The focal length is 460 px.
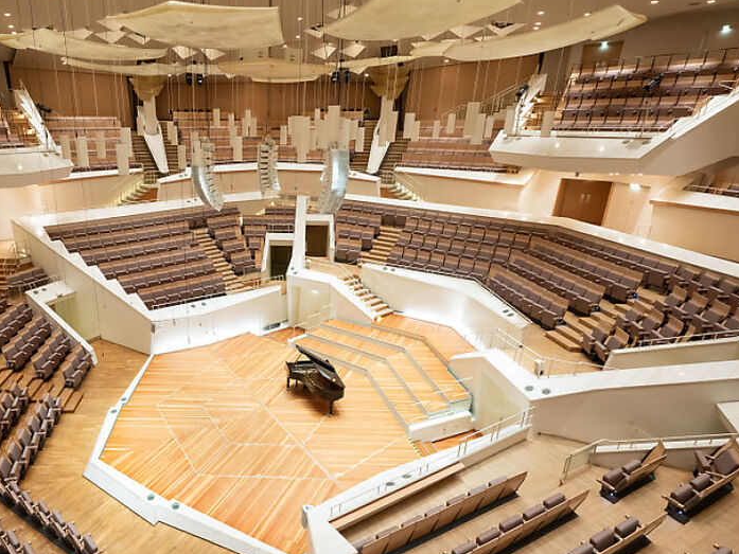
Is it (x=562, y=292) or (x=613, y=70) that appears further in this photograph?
(x=613, y=70)

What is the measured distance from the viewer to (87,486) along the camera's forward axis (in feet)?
18.4

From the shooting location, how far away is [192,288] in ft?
33.9

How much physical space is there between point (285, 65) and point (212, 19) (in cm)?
305

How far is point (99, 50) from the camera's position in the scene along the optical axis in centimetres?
558

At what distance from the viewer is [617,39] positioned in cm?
1366

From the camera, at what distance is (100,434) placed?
255 inches

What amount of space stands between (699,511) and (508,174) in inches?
390

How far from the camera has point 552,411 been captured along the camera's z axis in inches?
247

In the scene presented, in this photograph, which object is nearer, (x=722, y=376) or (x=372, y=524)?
(x=372, y=524)

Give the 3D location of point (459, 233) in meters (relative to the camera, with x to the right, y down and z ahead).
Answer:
(2.24, -1.11, 12.19)

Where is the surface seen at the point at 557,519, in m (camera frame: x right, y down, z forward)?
(1.85, 2.45, 4.80)

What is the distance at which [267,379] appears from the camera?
8.56m

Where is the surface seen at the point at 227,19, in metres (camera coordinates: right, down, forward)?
(-1.12, -2.00, 3.50)

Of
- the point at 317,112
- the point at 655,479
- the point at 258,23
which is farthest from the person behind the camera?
the point at 317,112

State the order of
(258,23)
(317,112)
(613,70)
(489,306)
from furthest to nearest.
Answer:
(613,70)
(489,306)
(317,112)
(258,23)

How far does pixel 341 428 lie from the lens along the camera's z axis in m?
7.27

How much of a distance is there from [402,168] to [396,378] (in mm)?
8720

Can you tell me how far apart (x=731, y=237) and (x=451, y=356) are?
19.8 ft

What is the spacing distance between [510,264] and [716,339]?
4.36 meters

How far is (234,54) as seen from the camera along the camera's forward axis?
13336 millimetres

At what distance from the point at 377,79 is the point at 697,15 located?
9725mm

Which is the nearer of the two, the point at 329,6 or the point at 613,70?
the point at 329,6
